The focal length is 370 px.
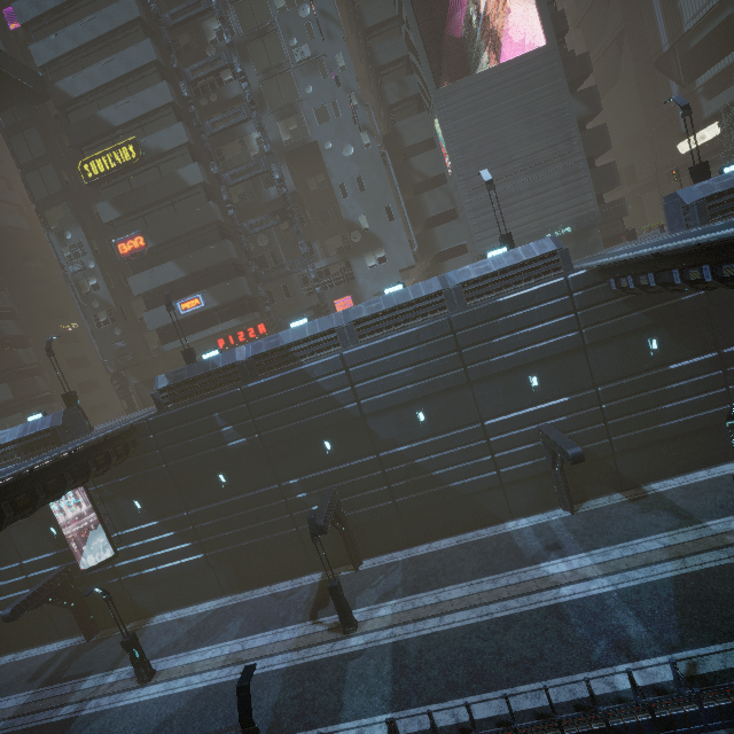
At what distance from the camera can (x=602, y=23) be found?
46781 millimetres

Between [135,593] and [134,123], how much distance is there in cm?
3351

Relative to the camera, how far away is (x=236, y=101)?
30.5 m

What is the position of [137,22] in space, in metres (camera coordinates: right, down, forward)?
(-16.90, -25.33, 26.97)

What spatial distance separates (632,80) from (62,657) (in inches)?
2998

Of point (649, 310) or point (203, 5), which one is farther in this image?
point (203, 5)

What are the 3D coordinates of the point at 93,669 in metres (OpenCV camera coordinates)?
(-15.15, 16.74, 20.33)

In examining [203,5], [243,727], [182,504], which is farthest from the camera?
[203,5]

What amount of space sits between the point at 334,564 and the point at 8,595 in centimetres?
2160

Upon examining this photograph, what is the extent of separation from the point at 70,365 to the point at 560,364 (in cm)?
4889

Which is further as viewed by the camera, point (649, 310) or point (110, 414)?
point (110, 414)

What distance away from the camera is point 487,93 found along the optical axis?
27062 mm

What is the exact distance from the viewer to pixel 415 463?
2027 cm

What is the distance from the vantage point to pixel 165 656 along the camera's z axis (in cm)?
1938

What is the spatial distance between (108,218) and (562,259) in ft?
108

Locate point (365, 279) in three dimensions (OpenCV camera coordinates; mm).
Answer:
(-147, -7478, 31281)

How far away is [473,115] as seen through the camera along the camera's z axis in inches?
1077

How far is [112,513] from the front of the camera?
22.4 m

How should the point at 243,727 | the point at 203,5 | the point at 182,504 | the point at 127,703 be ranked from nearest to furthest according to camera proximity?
the point at 243,727 < the point at 127,703 < the point at 182,504 < the point at 203,5

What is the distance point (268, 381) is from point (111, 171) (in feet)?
75.0

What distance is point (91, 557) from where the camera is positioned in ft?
74.8

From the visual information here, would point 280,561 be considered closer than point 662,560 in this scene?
No

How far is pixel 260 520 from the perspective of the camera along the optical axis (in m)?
21.6
